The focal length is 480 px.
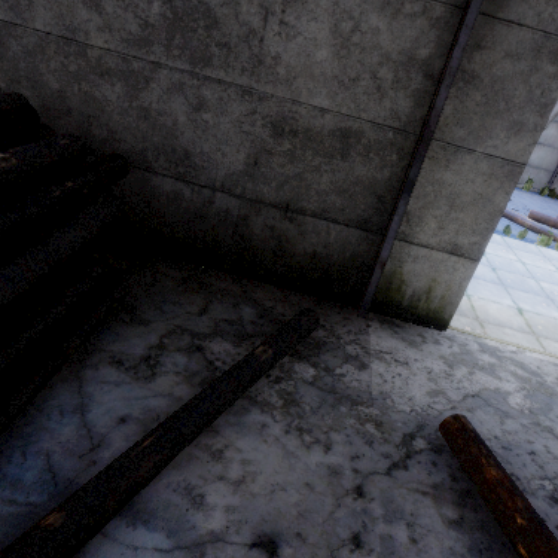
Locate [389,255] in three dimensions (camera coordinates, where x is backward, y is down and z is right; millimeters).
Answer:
(-6708, -302, 1552)

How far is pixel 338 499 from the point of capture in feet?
12.7

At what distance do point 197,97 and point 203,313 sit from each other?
2695 millimetres

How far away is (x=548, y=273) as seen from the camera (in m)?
11.2

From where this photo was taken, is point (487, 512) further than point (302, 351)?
No

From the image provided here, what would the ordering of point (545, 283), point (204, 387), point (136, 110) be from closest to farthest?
point (204, 387), point (136, 110), point (545, 283)

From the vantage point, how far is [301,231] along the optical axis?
675 centimetres

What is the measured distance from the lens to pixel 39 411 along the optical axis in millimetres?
4043

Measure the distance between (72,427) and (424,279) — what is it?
491cm

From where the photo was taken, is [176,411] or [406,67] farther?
[406,67]

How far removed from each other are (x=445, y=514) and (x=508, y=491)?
0.57 m

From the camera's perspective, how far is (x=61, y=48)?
627 centimetres

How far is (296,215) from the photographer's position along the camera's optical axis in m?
6.67

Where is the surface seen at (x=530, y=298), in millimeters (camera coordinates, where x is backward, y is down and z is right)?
(-9467, 426, 5076)

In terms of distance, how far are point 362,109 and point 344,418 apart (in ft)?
12.2

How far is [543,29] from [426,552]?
5.51m

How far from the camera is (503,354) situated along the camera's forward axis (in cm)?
685

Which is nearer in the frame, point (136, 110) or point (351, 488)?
point (351, 488)

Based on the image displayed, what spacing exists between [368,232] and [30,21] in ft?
16.1

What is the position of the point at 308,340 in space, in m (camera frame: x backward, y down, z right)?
(-6.03, 0.80, 0.39)

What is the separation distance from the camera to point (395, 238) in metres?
6.60

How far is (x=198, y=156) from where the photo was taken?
21.5 feet

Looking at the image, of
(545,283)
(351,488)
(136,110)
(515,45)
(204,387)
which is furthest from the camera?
(545,283)
